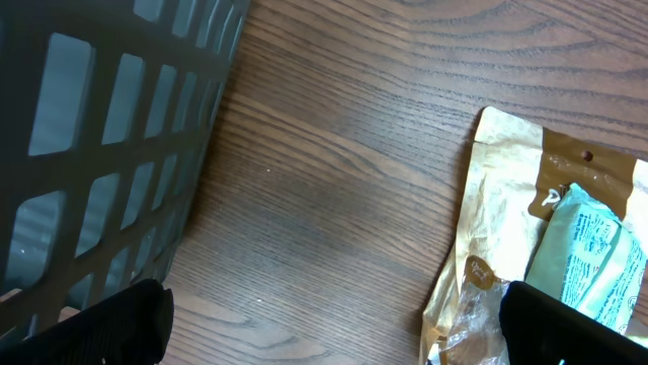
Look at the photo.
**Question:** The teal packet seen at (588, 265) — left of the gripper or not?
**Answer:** No.

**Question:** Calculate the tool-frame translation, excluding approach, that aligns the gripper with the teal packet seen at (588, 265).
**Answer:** 6.2 inches to the right; 2.2 inches down.

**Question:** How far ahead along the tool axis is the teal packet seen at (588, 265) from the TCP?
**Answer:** Approximately 3.2 inches.

